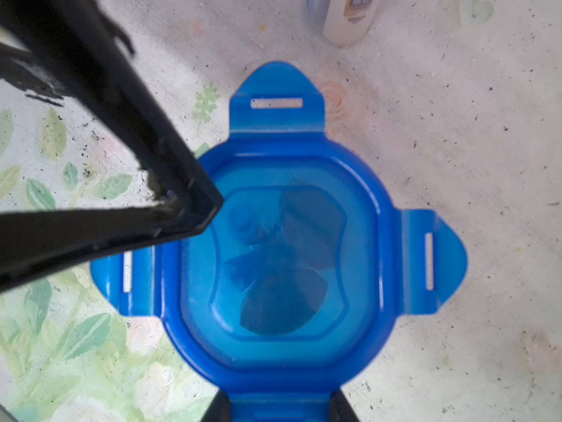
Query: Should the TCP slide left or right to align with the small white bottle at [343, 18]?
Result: From what I can see, right.
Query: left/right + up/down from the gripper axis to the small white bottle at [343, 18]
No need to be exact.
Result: Shift 5 centimeters right and 15 centimeters up.
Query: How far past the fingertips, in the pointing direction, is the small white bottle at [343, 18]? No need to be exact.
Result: Still 21 centimeters.
